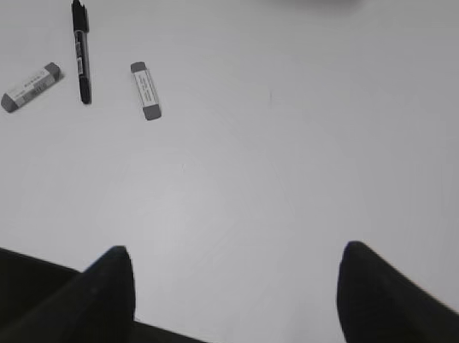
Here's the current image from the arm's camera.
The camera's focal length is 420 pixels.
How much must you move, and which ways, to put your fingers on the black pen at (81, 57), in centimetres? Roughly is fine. Left 15 cm / up 2 cm / forward 35 cm
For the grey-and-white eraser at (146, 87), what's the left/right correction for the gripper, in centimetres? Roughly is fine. Left 8 cm
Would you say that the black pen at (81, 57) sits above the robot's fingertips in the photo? Yes
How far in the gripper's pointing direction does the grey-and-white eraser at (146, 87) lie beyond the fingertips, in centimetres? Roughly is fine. 31 cm
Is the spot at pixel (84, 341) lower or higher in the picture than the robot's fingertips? Lower
